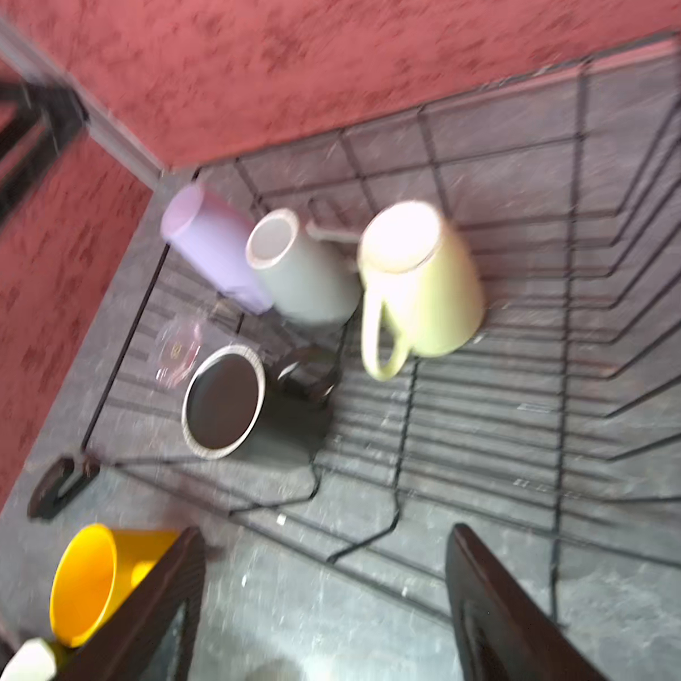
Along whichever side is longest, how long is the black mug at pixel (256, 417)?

4.9 in

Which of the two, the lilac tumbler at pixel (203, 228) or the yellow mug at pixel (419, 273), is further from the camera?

the lilac tumbler

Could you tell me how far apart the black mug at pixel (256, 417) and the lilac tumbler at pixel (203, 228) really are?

7.2 in

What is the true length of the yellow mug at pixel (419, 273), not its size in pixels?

4.6 in

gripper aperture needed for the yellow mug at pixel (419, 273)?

3.2 in

